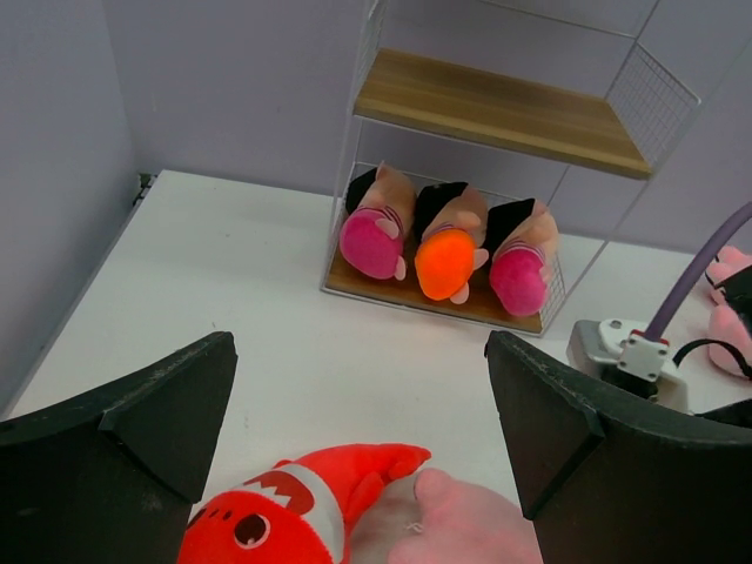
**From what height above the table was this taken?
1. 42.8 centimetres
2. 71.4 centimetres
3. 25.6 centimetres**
1

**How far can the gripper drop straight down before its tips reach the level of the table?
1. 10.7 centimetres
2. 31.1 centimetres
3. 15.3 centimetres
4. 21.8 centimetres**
2

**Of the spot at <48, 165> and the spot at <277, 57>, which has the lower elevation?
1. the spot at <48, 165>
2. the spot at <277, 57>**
1

